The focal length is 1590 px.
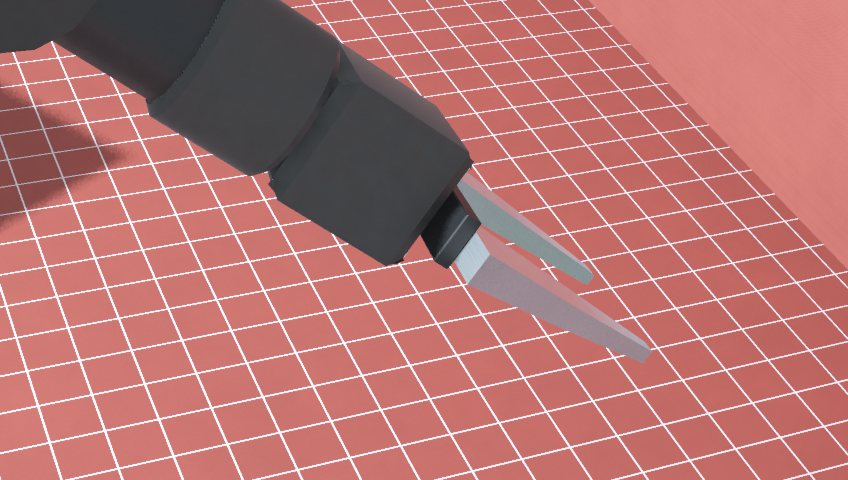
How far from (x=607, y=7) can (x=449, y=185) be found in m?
0.66

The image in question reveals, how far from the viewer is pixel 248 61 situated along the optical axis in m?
0.48

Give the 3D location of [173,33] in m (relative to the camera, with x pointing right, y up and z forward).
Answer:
(-0.075, 0.062, 0.479)

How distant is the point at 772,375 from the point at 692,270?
3.66 inches

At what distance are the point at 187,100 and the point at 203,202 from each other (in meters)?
0.45

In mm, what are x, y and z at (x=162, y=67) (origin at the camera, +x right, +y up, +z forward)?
(-79, 52, 483)

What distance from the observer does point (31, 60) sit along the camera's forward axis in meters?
1.04

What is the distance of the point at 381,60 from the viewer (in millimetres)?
1078

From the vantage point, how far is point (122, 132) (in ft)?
3.22

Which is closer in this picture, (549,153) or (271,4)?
(271,4)

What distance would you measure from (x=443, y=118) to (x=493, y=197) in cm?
6.1

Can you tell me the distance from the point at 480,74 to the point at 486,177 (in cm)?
12.2

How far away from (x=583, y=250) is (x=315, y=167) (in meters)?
0.45

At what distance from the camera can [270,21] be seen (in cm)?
49.1

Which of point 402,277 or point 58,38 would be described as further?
point 402,277

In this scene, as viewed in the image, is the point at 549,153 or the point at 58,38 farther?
the point at 549,153

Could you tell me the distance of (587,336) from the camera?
1.701 ft

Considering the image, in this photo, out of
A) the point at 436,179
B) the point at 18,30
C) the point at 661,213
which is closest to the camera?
the point at 18,30

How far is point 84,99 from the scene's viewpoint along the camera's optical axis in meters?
1.01

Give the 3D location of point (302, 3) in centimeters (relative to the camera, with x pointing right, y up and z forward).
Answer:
(-8.6, 16.8, 113.1)

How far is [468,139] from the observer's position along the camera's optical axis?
100.9 centimetres

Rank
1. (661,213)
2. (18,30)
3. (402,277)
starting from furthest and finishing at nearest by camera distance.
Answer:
1. (661,213)
2. (402,277)
3. (18,30)

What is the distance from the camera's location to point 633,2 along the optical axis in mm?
1111
